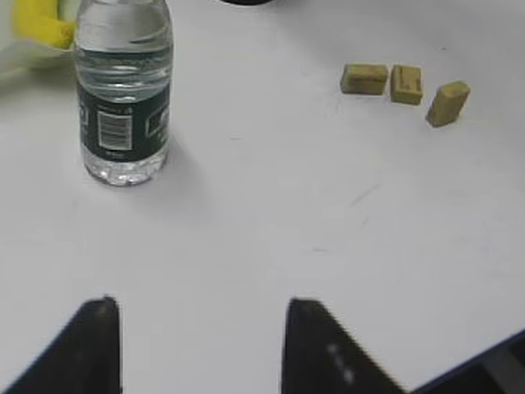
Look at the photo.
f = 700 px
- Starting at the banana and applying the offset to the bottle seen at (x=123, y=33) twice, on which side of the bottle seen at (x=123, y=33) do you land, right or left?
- right
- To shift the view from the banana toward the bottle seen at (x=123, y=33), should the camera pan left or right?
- right
